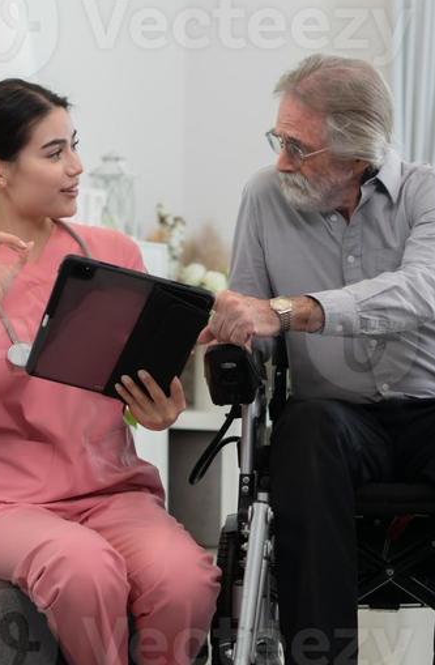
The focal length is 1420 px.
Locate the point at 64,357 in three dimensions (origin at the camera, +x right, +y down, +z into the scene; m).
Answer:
(-0.23, 0.04, 2.14)

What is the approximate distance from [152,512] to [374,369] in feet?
1.45

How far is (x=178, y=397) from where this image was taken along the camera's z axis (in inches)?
91.3

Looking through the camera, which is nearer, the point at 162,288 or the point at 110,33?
the point at 162,288

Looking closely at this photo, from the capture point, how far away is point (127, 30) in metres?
4.96

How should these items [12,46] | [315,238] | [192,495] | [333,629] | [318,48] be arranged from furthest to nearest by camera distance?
[318,48] → [192,495] → [12,46] → [315,238] → [333,629]

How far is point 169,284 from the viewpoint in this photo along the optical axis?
2126mm

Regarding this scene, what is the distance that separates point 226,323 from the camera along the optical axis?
217 centimetres

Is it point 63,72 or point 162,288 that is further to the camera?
point 63,72

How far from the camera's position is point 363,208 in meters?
2.44

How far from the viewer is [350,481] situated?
2127 millimetres

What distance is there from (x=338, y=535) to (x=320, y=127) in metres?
0.72

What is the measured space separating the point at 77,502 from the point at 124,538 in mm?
115

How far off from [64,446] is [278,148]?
2.05ft

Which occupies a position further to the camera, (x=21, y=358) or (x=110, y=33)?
(x=110, y=33)

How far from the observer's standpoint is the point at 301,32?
520 cm

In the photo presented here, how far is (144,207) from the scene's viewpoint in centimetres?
512

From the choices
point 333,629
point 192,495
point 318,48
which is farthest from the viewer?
point 318,48

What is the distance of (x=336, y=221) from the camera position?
97.0 inches

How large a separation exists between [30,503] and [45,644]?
9.2 inches

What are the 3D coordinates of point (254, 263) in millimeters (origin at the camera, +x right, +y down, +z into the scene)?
(64, -121, 2496)

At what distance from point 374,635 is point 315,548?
144cm

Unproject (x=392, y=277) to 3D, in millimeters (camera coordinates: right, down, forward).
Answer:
(280, -88, 2269)
